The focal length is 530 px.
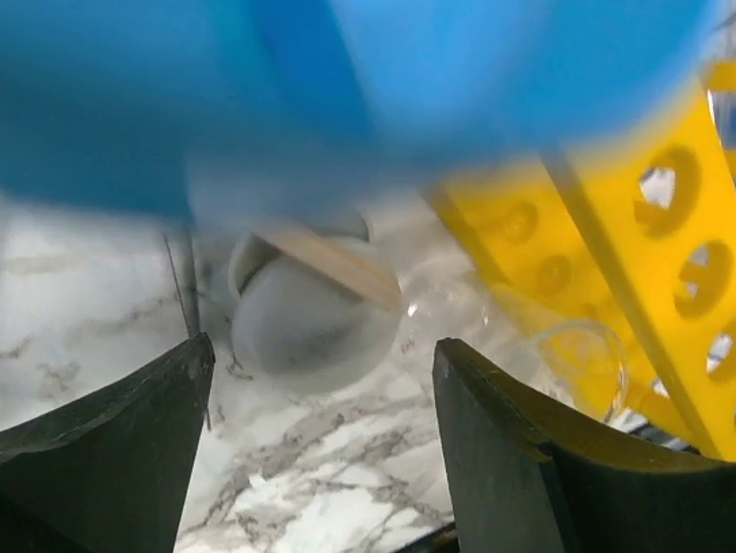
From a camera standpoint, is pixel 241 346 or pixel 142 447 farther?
pixel 241 346

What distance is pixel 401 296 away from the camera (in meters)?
0.216

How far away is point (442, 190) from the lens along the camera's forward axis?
0.198 m

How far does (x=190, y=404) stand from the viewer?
0.124 meters

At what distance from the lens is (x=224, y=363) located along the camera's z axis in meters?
0.193

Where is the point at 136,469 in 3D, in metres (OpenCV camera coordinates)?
(-0.041, 0.034, 0.092)

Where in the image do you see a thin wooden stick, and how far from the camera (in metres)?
(325, 259), 0.157 metres

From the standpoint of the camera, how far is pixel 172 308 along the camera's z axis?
18.0 centimetres

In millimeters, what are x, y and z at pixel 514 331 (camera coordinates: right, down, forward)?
(67, 25, 246)

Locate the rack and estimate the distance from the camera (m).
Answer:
[649,258], 0.134 m

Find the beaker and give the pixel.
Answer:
[311,321]

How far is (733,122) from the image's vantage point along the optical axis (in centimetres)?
25.3

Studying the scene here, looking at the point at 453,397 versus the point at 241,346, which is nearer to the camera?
the point at 453,397

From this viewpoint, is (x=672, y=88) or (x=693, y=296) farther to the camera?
(x=693, y=296)

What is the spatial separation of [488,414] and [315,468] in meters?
0.149

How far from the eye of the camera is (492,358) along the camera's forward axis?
9.68 inches

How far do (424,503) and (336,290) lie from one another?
13.9 cm

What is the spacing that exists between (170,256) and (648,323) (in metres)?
0.145

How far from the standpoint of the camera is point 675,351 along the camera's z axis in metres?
0.150

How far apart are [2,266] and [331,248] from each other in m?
0.100
